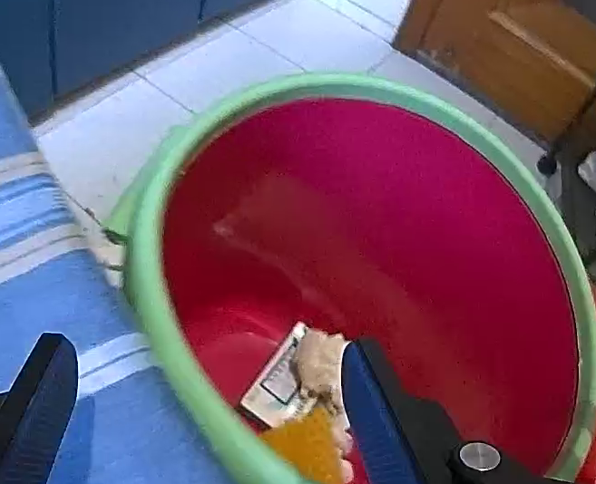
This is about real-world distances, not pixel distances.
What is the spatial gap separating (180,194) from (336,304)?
21.8cm

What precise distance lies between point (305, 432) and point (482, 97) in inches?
43.70

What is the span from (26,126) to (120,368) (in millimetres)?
112

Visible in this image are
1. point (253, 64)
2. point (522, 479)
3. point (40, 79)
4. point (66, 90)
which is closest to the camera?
point (522, 479)

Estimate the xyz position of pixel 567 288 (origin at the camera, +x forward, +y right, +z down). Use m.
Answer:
(0.293, 0.155, 0.028)

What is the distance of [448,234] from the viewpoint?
14.04 inches

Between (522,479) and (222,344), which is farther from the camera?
(222,344)

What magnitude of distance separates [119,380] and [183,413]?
22mm

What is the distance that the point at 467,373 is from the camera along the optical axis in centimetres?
36.9

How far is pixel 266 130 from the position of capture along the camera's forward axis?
0.29 m

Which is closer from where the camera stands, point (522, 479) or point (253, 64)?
point (522, 479)

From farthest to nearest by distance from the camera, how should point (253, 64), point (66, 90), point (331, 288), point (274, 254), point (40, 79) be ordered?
point (253, 64) → point (66, 90) → point (40, 79) → point (331, 288) → point (274, 254)

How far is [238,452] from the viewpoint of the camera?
0.533 ft

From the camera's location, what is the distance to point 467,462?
0.08 metres

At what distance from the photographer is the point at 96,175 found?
2.877ft

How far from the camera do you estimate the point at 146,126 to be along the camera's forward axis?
96.7 centimetres

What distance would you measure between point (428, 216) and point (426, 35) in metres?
1.06

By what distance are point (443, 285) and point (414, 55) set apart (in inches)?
42.65

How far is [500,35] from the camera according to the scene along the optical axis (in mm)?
1165

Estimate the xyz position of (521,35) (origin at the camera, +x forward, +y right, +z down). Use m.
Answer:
(1.133, 0.517, -0.448)

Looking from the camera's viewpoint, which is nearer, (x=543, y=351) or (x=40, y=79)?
(x=543, y=351)

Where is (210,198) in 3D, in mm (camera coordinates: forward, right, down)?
(297, -47, -23)

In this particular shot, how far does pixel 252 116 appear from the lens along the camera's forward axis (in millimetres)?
280
